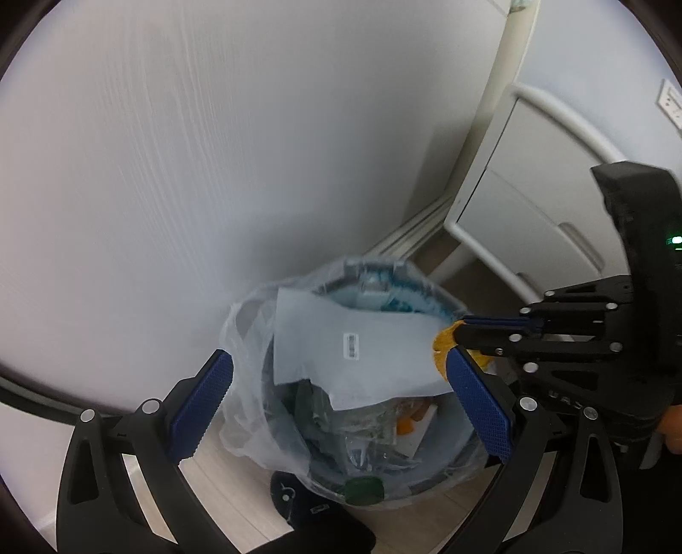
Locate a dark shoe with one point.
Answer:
(315, 512)

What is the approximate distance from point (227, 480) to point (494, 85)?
3.293ft

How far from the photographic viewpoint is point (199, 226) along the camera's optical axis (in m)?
0.222

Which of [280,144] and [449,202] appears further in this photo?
[449,202]

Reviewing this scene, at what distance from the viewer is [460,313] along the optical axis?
10.81 inches

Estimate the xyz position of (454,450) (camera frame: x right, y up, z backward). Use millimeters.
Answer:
(117, -174, -206)

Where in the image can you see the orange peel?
(441, 343)

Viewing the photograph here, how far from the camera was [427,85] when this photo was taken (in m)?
0.289

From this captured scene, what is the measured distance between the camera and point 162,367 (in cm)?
30.2

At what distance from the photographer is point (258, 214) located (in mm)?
271

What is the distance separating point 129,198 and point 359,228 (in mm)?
375

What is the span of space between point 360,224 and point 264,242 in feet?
0.672

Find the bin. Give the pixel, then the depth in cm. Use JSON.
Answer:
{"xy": [451, 464], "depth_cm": 19.3}

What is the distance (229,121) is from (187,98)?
0.045 metres

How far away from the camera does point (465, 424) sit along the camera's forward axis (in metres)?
0.227

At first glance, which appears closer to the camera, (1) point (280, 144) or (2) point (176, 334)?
(1) point (280, 144)

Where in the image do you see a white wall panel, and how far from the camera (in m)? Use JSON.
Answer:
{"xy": [212, 149], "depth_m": 0.178}

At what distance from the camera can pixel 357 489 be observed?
16.5 cm

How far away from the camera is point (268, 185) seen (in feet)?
0.821

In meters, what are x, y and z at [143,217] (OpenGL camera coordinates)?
(-0.161, 0.050, -0.169)

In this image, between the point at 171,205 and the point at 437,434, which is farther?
the point at 437,434
